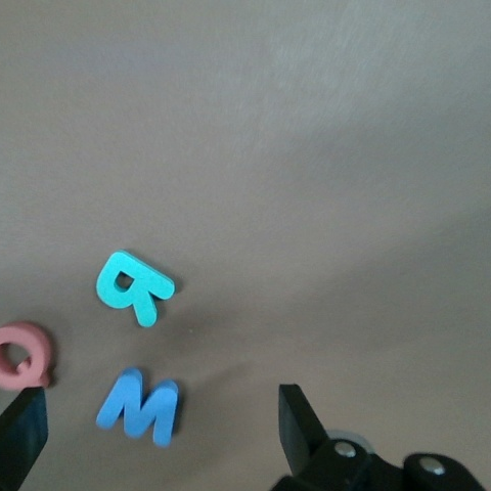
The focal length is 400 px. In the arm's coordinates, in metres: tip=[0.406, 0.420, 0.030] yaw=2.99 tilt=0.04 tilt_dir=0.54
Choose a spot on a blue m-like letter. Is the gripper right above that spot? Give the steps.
Blue m-like letter: at (124, 398)
Where the gripper would land: (169, 356)
Offset right in the picture ≈ -0.022 m
Offset up in the picture ≈ -0.015 m
Picture right, in the arm's axes = (cos(yaw), sin(yaw)) = (cos(2.99), sin(2.99)) = (-0.989, 0.151)
Picture up, in the arm's axes = (-sin(yaw), cos(yaw)) = (-0.151, -0.989)
Move = offset right * picture right + offset up * picture up = -0.022 * (-0.989, 0.151) + (-0.015) * (-0.151, -0.989) = (0.024, 0.012) m
Target = tip + move = (0.406, 0.420) + (0.024, 0.012) = (0.430, 0.432) m
Length of the move = sqrt(0.024^2 + 0.012^2) = 0.027 m
Lined up (within 0.02 m)? 0.027 >= 0.02, so no
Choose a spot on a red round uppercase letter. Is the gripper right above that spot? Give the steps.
Red round uppercase letter: at (31, 372)
Where the gripper would land: (169, 356)
Offset right in the picture ≈ -0.067 m
Offset up in the picture ≈ -0.004 m
Picture right, in the arm's axes = (cos(yaw), sin(yaw)) = (cos(2.99), sin(2.99)) = (-0.989, 0.151)
Picture up, in the arm's axes = (-sin(yaw), cos(yaw)) = (-0.151, -0.989)
Move = offset right * picture right + offset up * picture up = -0.067 * (-0.989, 0.151) + (-0.004) * (-0.151, -0.989) = (0.067, -0.006) m
Target = tip + move = (0.406, 0.420) + (0.067, -0.006) = (0.473, 0.414) m
Length of the move = sqrt(0.067^2 + (-0.006)^2) = 0.067 m
Lined up (within 0.02 m)? 0.067 >= 0.02, so no
